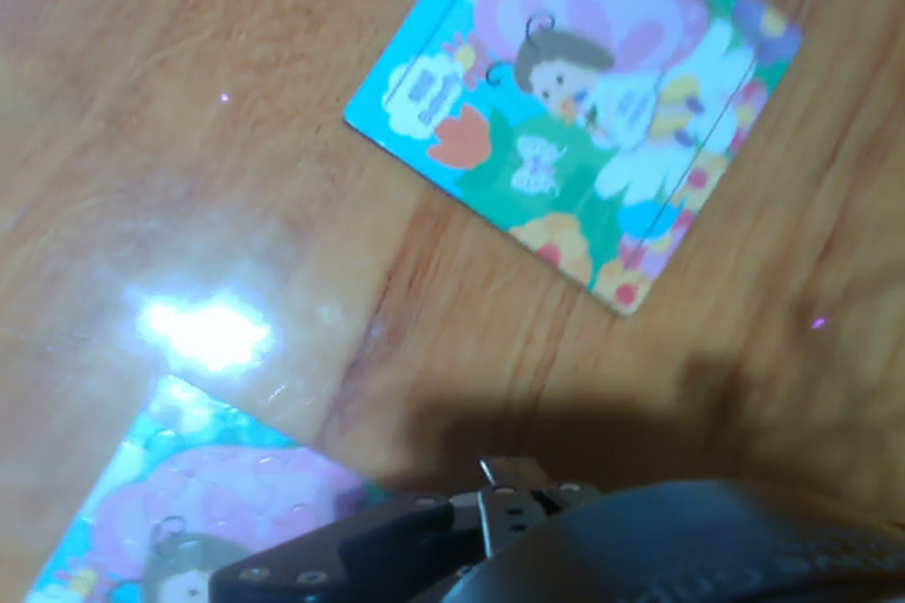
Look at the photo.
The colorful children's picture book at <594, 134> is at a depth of 0.325 m.
